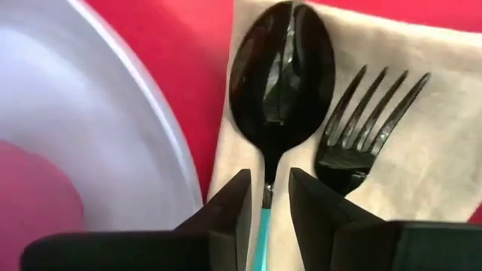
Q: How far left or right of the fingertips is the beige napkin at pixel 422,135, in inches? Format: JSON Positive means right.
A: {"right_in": 2.7}
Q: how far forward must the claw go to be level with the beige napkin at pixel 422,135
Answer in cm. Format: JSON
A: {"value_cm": 0.7}
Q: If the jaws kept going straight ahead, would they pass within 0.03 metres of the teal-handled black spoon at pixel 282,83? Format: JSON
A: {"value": false}
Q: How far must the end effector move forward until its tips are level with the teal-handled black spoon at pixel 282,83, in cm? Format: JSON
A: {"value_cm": 0.8}
